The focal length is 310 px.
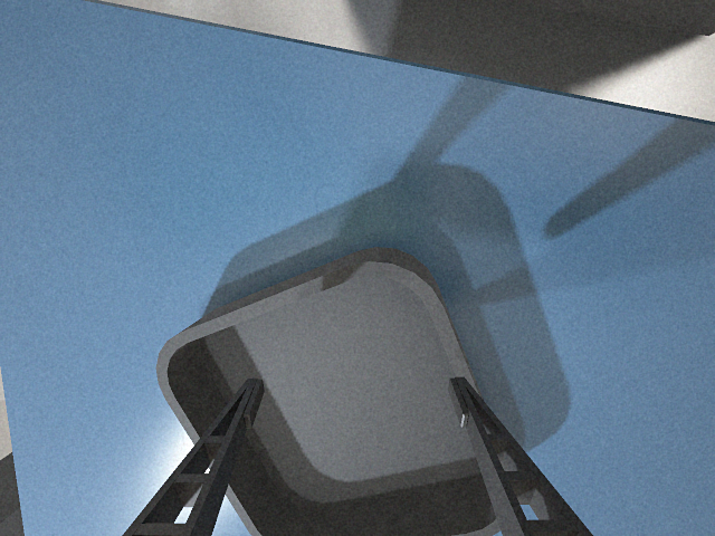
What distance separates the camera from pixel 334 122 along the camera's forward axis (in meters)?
0.148

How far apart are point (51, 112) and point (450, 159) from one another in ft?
0.695

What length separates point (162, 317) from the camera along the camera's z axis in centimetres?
19.3

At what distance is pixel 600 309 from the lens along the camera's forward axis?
0.496 ft

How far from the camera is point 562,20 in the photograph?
24.51 inches

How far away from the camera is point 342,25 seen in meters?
0.684

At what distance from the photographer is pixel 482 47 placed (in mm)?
655

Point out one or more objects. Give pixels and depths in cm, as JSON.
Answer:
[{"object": "tray", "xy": [339, 402], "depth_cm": 18.6}]

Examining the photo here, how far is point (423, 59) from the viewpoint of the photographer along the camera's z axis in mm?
677

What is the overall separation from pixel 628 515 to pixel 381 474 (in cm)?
14.1

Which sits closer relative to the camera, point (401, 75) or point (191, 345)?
point (401, 75)

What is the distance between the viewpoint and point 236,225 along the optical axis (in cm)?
16.9

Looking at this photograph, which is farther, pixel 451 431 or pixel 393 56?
pixel 393 56

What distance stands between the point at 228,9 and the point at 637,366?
949 mm

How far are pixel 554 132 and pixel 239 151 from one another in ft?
0.480

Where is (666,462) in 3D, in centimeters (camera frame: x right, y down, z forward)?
(16.5, 10.4, 16.7)

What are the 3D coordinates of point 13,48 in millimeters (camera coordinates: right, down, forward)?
(-178, -114, 163)

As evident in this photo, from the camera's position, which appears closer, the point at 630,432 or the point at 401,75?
the point at 401,75
